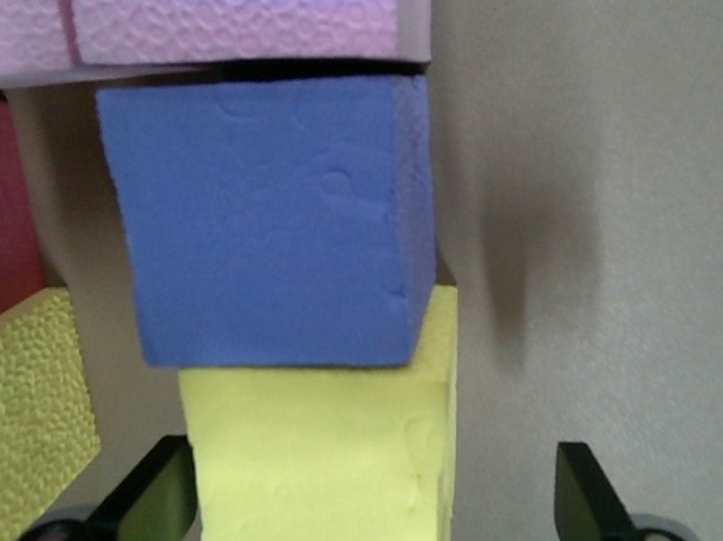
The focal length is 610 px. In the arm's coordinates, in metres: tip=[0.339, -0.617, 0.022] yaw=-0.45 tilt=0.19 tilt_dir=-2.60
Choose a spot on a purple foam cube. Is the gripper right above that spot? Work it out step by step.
Purple foam cube: at (272, 220)
Spot straight below the gripper: (377, 472)
Offset right in the picture ≈ -0.013 m
Offset up in the picture ≈ 0.076 m
Picture right, in the arm's axes = (cos(yaw), sin(yaw)) = (cos(-0.45), sin(-0.45)) = (0.900, -0.435)
Picture up, in the arm's axes = (-sin(yaw), cos(yaw)) = (0.435, 0.900)
Move = offset right · picture right + offset up · picture up = -0.013 · (0.900, -0.435) + 0.076 · (0.435, 0.900) = (0.021, 0.074) m
Target = tip + move = (0.339, -0.617) + (0.021, 0.074) = (0.360, -0.543) m
Length of the move = √(0.021² + 0.074²) = 0.077 m
Lined up (within 0.02 m)? 0.077 ≥ 0.02, so no
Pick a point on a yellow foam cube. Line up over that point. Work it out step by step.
Yellow foam cube: at (324, 480)
Spot straight below the gripper: (377, 472)
Offset right in the picture ≈ -0.007 m
Offset up in the picture ≈ 0.015 m
Picture right, in the arm's axes = (cos(yaw), sin(yaw)) = (cos(-0.45), sin(-0.45)) = (0.900, -0.435)
Picture up, in the arm's axes = (-sin(yaw), cos(yaw)) = (0.435, 0.900)
Move = offset right · picture right + offset up · picture up = -0.007 · (0.900, -0.435) + 0.015 · (0.435, 0.900) = (0.000, 0.017) m
Target = tip + move = (0.339, -0.617) + (0.000, 0.017) = (0.339, -0.600) m
Length of the move = √(0.000² + 0.017²) = 0.017 m
Lined up already (within 0.02 m)? 0.017 < 0.02, so yes
